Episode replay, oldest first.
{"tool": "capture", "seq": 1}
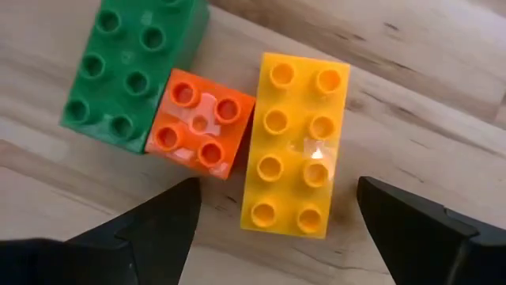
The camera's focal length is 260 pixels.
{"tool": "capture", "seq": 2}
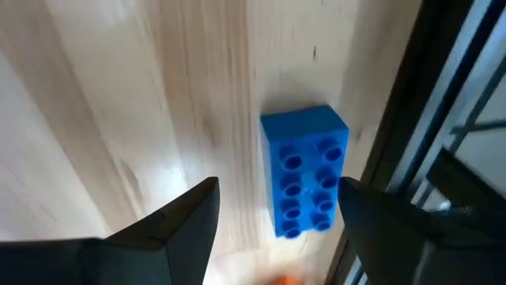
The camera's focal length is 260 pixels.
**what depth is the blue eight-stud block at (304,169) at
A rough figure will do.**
106mm.

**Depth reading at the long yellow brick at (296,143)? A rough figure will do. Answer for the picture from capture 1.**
87mm.

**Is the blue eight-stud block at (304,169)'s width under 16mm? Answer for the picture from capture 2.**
No.

